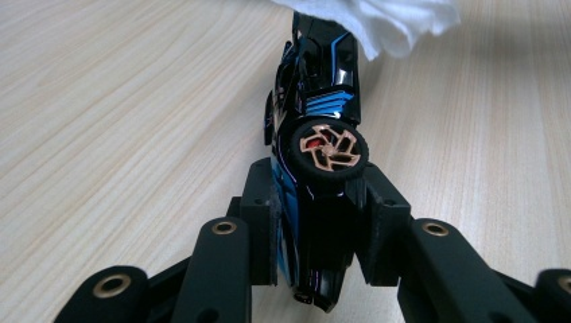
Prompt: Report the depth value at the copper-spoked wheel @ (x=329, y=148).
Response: 68 millimeters

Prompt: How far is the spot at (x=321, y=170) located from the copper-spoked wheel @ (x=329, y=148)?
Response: 6 millimeters

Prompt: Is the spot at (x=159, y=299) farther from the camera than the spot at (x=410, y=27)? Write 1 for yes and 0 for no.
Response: 0

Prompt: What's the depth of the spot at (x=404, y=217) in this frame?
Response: 71 millimeters

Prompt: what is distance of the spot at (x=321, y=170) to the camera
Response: 65 millimeters

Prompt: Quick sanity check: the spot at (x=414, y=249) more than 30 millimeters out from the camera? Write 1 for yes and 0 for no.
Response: 1

